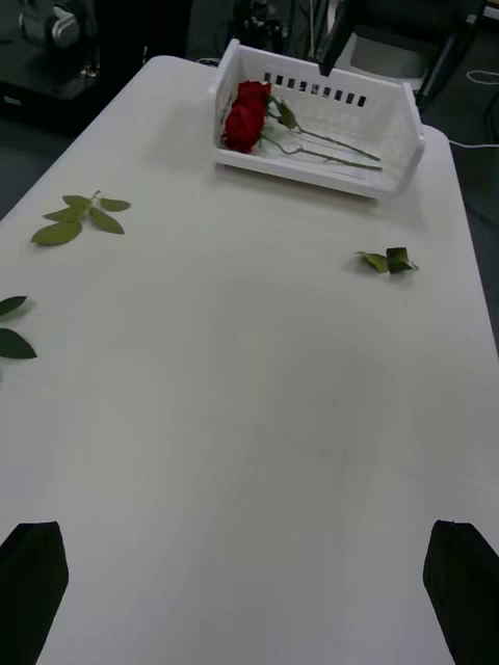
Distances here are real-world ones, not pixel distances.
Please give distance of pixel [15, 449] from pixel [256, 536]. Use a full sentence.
Measured point to point, pixel [15, 449] and pixel [256, 536] are 0.248 m apart.
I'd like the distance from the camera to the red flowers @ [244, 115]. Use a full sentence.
The depth of the red flowers @ [244, 115] is 0.712 m.
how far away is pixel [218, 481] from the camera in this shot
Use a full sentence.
The camera sees pixel [218, 481] at a depth of 0.408 m.
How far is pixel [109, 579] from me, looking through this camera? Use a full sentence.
In camera coordinates, pixel [109, 579] has a depth of 0.345 m.
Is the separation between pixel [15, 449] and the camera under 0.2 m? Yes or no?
no
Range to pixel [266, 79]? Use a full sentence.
The picture puts pixel [266, 79] at a depth of 0.826 m.
